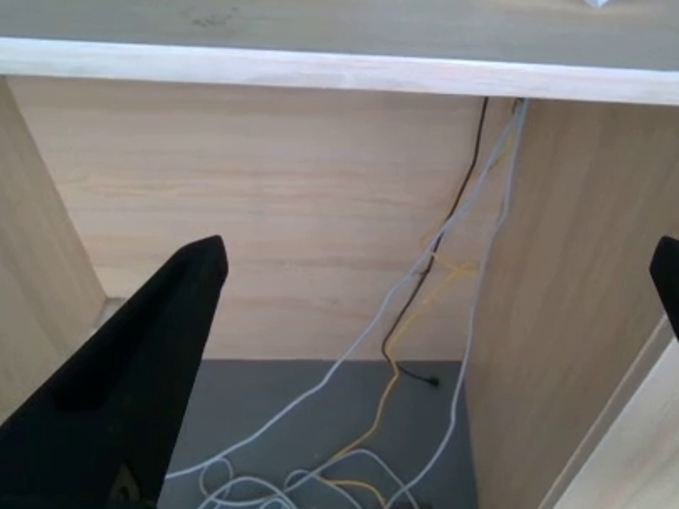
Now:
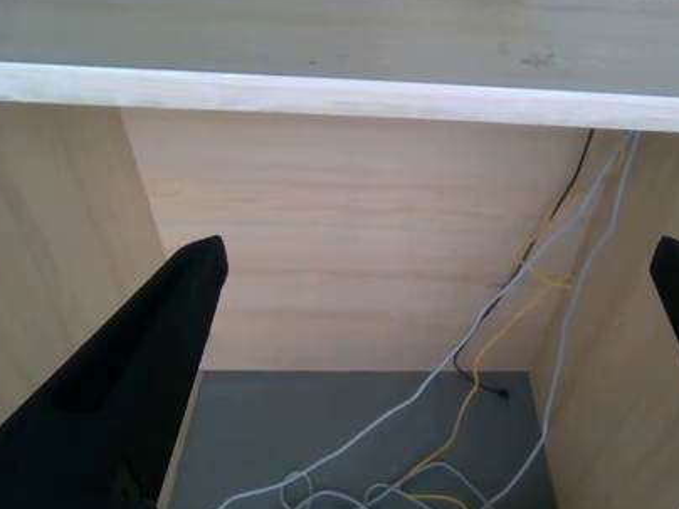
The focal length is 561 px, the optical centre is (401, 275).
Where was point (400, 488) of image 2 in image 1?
[320, 474]
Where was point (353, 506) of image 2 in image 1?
[271, 492]
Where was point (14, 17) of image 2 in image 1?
out of view
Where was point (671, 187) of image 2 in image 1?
[547, 169]
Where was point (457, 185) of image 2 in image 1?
[359, 171]
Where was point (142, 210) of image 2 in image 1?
[46, 195]
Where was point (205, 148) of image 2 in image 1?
[104, 134]
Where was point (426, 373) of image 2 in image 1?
[357, 362]
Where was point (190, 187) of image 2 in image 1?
[95, 172]
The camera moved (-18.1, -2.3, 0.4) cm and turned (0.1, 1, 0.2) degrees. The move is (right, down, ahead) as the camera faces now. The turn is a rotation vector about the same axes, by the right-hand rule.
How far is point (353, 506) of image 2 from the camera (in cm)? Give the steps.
Match in image 1: (271, 492)
Lens distortion: small
Corrected for the turn = (271, 492) rotated by (-0.1, -1, -0.2) degrees = (261, 495)
Parallax in x = 261 − 353 = -92 px
Pixels from centre = 261 − 401 = -140 px
Depth = (focal length × move right − pixels from centre × move ahead) ÷ parallax = (561 × (-18.1) − (-140) × 0.4) ÷ (-92) = (-10154.1 − (-56)) ÷ (-92) = -10098.1 ÷ (-92) = 109.8 cm
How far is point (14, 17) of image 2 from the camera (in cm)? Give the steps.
Match in image 1: out of view, so can't triangulate
Estimated depth ≈ 25.5 cm
